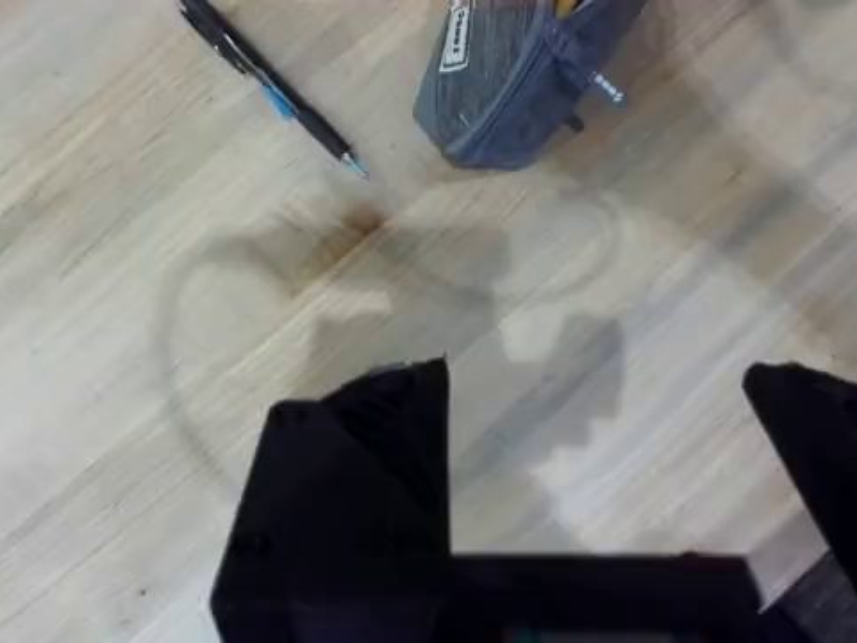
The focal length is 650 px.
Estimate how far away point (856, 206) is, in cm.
43.5
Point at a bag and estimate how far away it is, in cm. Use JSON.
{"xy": [518, 81], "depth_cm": 31.6}
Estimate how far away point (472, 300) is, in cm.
40.1
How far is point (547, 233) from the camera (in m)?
0.406
